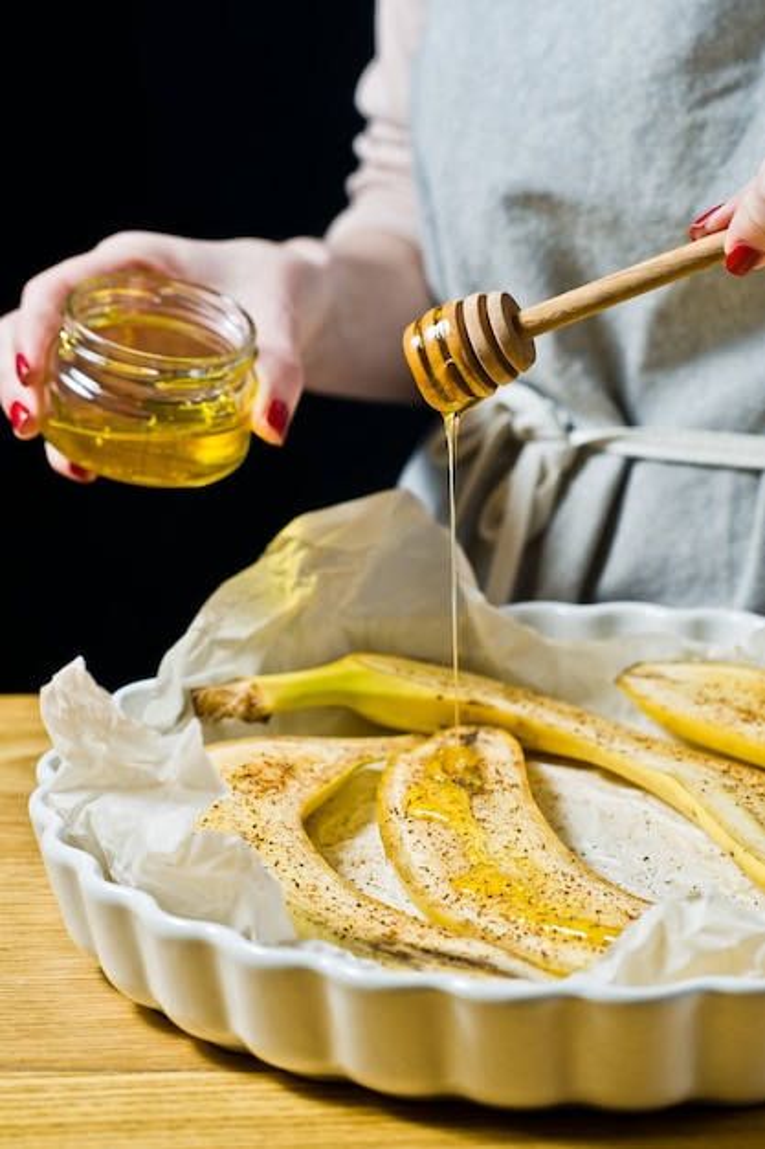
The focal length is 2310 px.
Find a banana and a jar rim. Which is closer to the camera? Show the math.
Banana: at (310, 878), depth ≈ 70.2 cm
Jar rim: at (166, 301), depth ≈ 85.9 cm
Comparison: 70.2 < 85.9
Answer: banana
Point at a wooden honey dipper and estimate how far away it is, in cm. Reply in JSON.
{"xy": [510, 331], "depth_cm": 70.6}
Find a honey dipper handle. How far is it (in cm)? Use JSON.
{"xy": [619, 287], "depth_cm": 69.0}
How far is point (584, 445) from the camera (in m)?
0.930
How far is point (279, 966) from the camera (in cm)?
63.7
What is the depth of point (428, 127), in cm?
94.9
